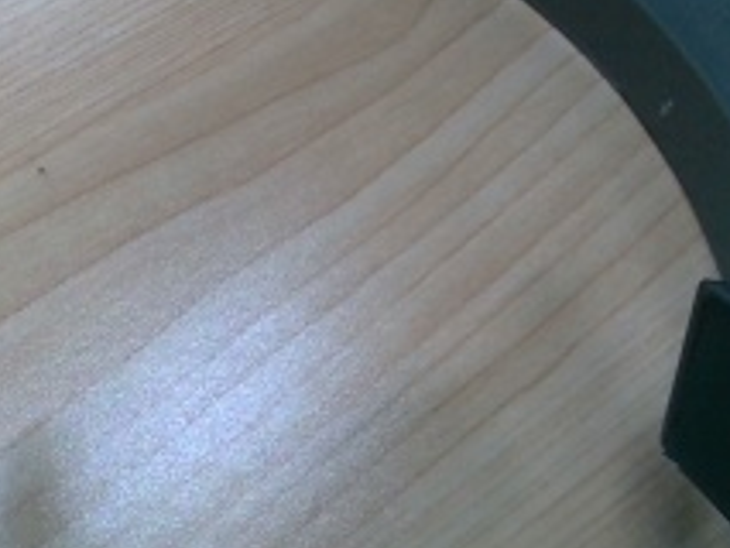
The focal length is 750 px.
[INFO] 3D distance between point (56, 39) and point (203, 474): 9.3cm
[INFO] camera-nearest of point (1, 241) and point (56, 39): point (1, 241)
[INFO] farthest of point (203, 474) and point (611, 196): point (611, 196)
